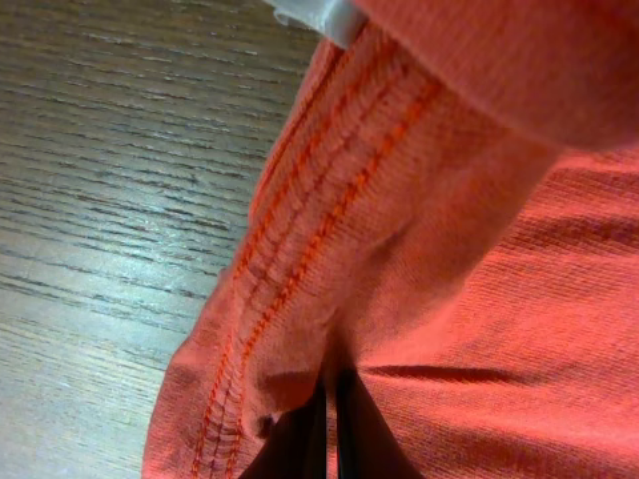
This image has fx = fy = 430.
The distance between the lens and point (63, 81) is 3.2in.
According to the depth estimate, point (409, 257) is 3.0in from the camera.
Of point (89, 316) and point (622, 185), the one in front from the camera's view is point (622, 185).
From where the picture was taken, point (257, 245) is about 3.2in away.
